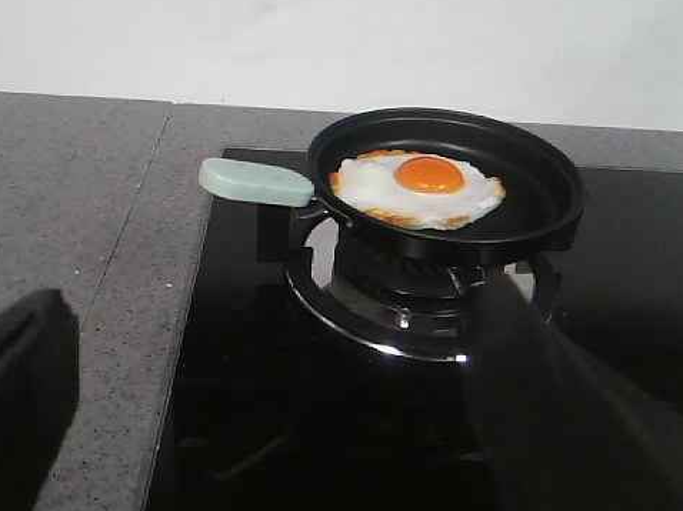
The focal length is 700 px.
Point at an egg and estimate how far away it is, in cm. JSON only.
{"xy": [417, 190], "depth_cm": 42.9}
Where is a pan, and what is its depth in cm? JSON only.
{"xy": [537, 189], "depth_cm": 44.3}
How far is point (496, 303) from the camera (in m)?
0.110
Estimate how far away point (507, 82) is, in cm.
69.6
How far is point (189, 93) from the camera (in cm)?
70.8
